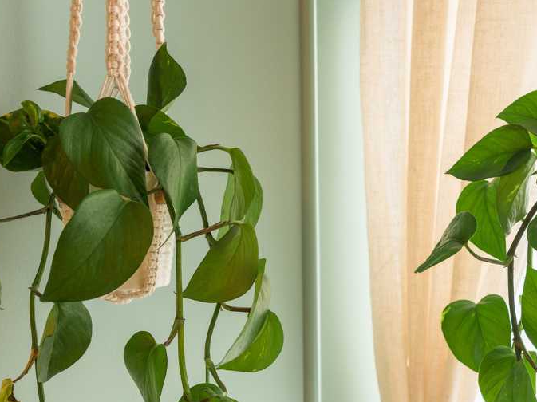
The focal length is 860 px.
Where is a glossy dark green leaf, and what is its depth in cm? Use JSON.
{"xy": [100, 247], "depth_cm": 75.3}
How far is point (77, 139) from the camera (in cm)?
78.4
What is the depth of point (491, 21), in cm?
120.3
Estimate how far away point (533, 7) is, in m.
1.180
